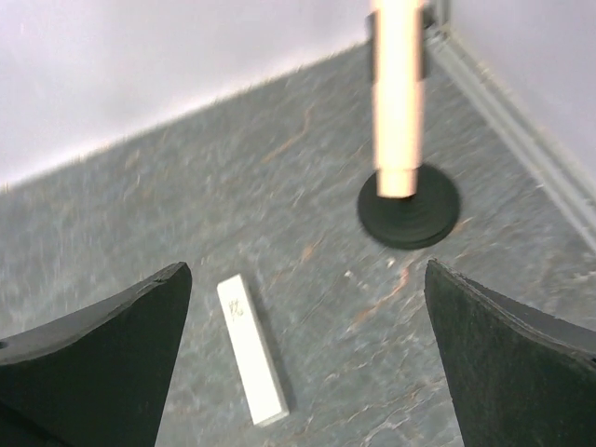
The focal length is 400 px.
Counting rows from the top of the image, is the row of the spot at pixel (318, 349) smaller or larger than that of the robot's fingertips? Larger.
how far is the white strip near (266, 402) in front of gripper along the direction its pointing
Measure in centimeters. 2.5 centimeters.
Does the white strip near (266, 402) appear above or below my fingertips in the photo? Below.
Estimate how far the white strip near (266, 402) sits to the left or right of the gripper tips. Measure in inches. Left: 1.5 inches.
